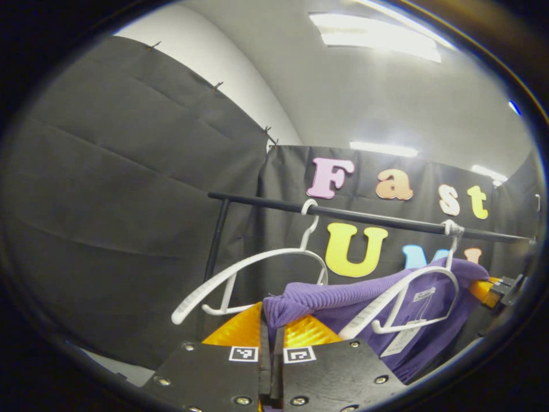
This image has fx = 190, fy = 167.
The z-distance from the camera to the spot at <404, 269> is 695 millimeters.
Between the spot at <224, 340> and the spot at <159, 221>, the nearer to the camera turns out to be the spot at <224, 340>.
Between the spot at <406, 144> and the spot at <370, 106>, the object deeper in the scene is the spot at <406, 144>.
